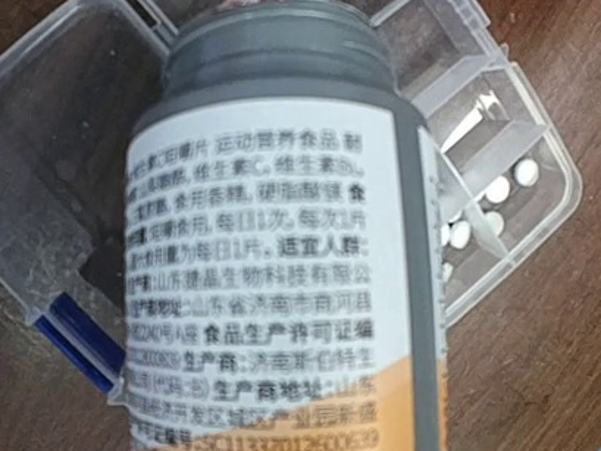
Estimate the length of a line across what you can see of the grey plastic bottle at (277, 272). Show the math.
Real size ≈ 4.2 cm
Edge pixels: (127, 272), (438, 272)
Size in pixels = 438 - 127 = 311 px
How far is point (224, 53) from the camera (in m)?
0.068
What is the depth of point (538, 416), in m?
0.165
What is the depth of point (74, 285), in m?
0.133
